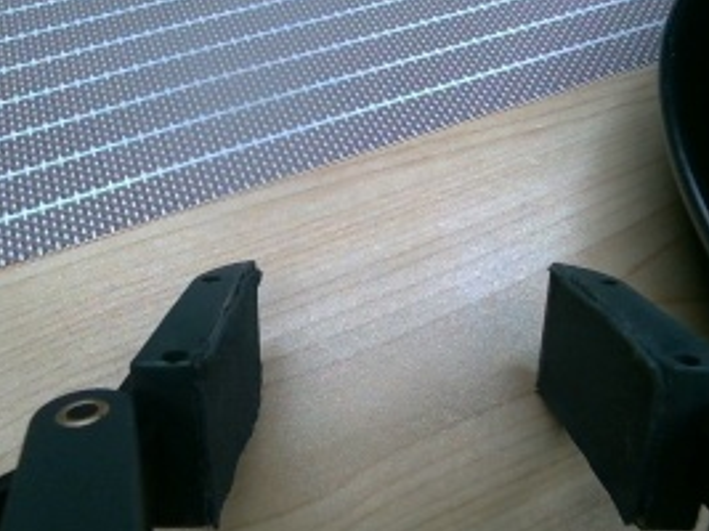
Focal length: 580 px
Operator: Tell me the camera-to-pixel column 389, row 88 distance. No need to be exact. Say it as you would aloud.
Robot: fifteen centimetres
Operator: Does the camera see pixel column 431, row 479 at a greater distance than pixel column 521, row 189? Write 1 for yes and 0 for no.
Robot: 0
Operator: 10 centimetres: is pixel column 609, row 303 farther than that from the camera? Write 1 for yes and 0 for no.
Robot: 0
